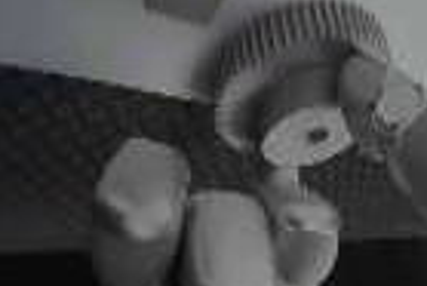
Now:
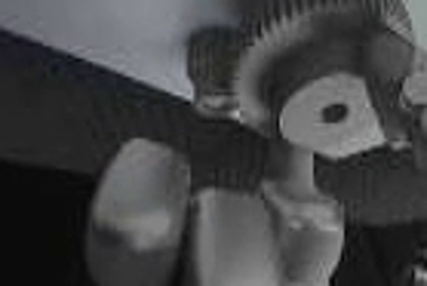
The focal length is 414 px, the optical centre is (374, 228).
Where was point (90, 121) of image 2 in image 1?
[357, 197]
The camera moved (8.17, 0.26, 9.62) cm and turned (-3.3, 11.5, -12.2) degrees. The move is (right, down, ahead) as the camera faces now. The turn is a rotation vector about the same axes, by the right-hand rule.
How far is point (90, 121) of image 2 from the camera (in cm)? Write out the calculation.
In image 1: (357, 197)
Lens distortion: too large to triangulate
Estimated depth ≈ 17.8 cm
